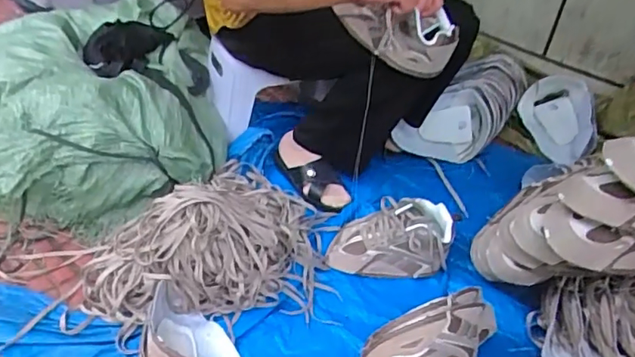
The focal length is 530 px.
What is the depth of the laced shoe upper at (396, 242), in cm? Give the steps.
Edge pixels: (335, 235), (452, 241)
True size ≈ 22.3 cm
Apparent size = √((452 - 335)² + (241 - 235)²) = 117 px
Distance = focal length × true size / apparent size = 530 × 22.3 / 117 = 101.0 cm
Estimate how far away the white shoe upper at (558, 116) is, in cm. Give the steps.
Edge pixels: (557, 74), (558, 164)
True size ≈ 22.0 cm
Apparent size = √((558 - 557)² + (164 - 74)²) = 90 px
Distance = focal length × true size / apparent size = 530 × 22.0 / 90 = 129.6 cm
